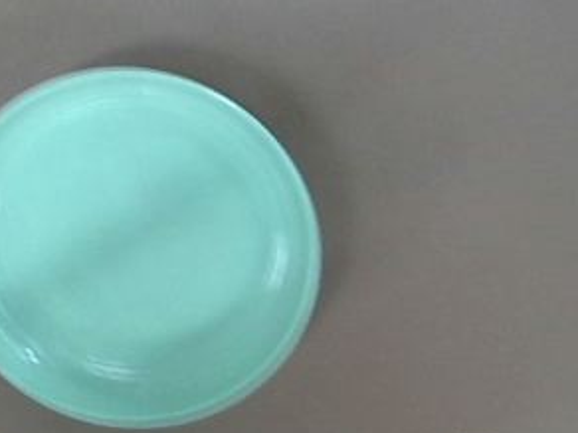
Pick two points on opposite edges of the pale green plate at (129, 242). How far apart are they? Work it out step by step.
Actual size ~ 19.8 cm
Edge pixels: (130, 70), (130, 426)
Size in the image = 426 - 70 = 356 px
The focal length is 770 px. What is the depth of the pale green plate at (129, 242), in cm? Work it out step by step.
Depth = focal length * actual size / size in the image = 770 * 19.8 / 356 = 42.8 cm
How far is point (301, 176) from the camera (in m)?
0.419
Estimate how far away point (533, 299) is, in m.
0.440
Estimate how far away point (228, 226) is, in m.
0.423
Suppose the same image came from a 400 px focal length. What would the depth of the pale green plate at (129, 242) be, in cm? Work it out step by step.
Depth = focal length * actual size / size in the image = 400 * 19.8 / 356 = 22.2 cm
